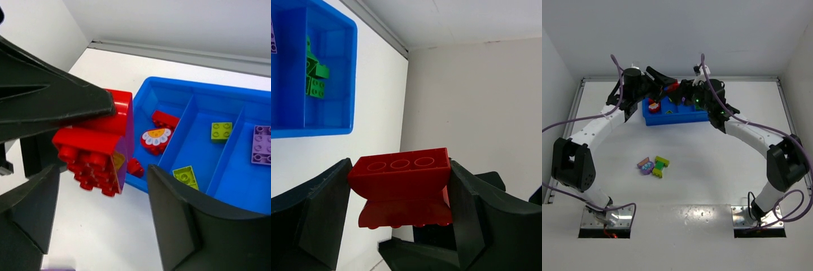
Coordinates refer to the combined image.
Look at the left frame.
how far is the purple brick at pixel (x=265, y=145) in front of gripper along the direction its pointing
Along where the gripper points, the separation between its tips and the purple brick at pixel (x=265, y=145) is 125 mm.
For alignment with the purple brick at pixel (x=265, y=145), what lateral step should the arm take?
Centering the tool tip on the purple brick at pixel (x=265, y=145) calls for a sideways translation of 243 mm right.
